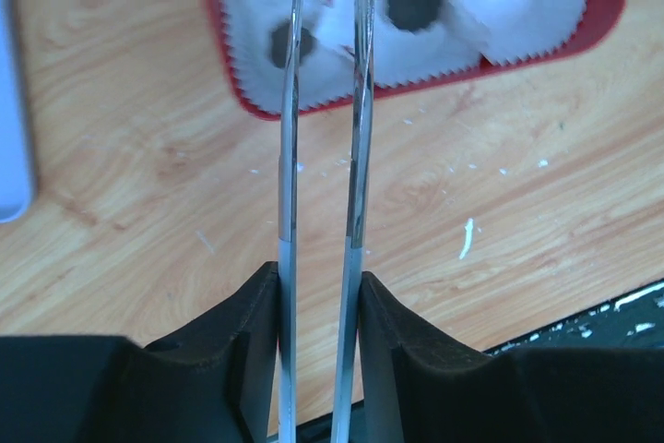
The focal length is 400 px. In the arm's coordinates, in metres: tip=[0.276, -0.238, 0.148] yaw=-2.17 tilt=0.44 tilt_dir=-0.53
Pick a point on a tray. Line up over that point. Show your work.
Tray: at (586, 41)
Going straight down, the gripper lands at: (329, 169)
Gap right in the image ≈ 0.121 m
Gap up in the image ≈ 0.082 m
Image right, in the arm's axes = (cos(yaw), sin(yaw)) = (cos(-2.17), sin(-2.17)) = (-0.564, -0.826)
Image up, in the arm's axes = (-sin(yaw), cos(yaw)) = (0.826, -0.564)
Move = gap right × image right + gap up × image up = 0.121 × (-0.564, -0.826) + 0.082 × (0.826, -0.564) = (-0.001, -0.146) m
Goal = tip + move = (0.276, -0.238) + (-0.001, -0.146) = (0.275, -0.384) m
Distance to move = √((-0.001)² + (-0.146)²) = 0.146 m
Lined up to begin with (within 0.02 m)? 0.146 ≥ 0.02, so no
